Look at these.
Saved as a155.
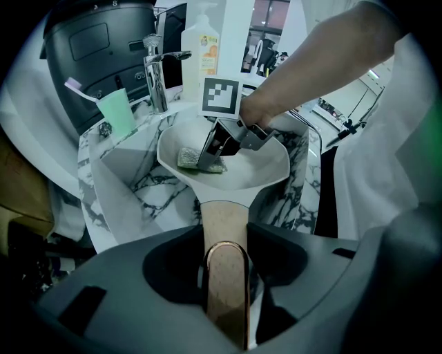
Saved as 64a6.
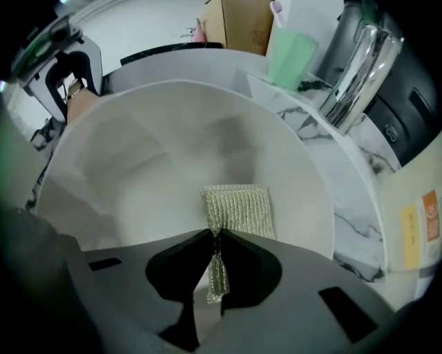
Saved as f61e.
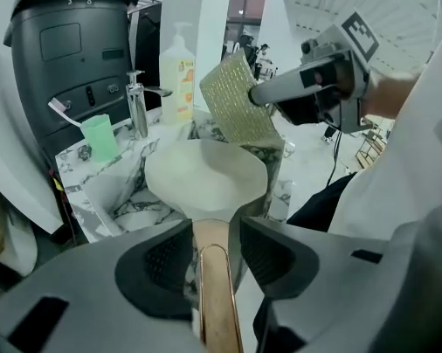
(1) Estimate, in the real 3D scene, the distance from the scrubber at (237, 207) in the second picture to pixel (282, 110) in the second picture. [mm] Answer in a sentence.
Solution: The Euclidean distance from the scrubber at (237, 207) in the second picture to pixel (282, 110) in the second picture measures 140 millimeters.
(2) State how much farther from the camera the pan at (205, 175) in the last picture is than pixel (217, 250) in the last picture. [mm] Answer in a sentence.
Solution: Relative to pixel (217, 250) in the last picture, the pan at (205, 175) in the last picture is further back by 282 millimeters.
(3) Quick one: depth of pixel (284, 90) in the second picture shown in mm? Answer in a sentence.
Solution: Measured from the camera, pixel (284, 90) in the second picture shown is 116 millimeters away.
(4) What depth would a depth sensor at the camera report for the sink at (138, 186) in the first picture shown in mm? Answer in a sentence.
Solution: The camera sees the sink at (138, 186) in the first picture shown at a depth of 258 millimeters.
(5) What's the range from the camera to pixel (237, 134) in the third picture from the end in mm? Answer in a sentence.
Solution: The photo places pixel (237, 134) in the third picture from the end at a depth of 169 millimeters.
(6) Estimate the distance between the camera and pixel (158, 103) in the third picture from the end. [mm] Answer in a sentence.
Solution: The camera sees pixel (158, 103) in the third picture from the end at a depth of 219 millimeters.
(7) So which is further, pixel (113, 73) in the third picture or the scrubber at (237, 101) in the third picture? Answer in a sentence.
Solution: Depth comparison of pixel (113, 73) in the third picture and the scrubber at (237, 101) in the third picture: the farther is pixel (113, 73) in the third picture.
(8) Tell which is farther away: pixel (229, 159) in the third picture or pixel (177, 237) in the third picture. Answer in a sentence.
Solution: Ranking pixel (229, 159) in the third picture and pixel (177, 237) in the third picture by depth, the farther comes out as pixel (229, 159) in the third picture.
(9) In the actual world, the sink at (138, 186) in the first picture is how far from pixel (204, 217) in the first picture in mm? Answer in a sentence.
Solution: The sink at (138, 186) in the first picture and pixel (204, 217) in the first picture are 277 millimeters apart.
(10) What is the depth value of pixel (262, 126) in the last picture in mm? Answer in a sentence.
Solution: The camera is separated from pixel (262, 126) in the last picture by 163 millimeters.
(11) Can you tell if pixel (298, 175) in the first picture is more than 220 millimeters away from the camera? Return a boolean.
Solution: false
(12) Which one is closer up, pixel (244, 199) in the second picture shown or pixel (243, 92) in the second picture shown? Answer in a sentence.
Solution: Looking at pixel (244, 199) in the second picture shown and pixel (243, 92) in the second picture shown, what sits nearer the lens is pixel (244, 199) in the second picture shown.
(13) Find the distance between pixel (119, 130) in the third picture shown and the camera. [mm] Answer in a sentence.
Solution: By my estimate, pixel (119, 130) in the third picture shown is 290 millimeters from the camera.
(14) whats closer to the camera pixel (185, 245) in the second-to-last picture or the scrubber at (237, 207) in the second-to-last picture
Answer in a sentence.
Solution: Between pixel (185, 245) in the second-to-last picture and the scrubber at (237, 207) in the second-to-last picture, the one closer to the camera is pixel (185, 245) in the second-to-last picture.
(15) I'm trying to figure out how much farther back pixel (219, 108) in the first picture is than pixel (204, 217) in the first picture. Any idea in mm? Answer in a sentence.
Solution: Behind pixel (204, 217) in the first picture, at a greater camera distance, sits pixel (219, 108) in the first picture, by 45 millimeters.
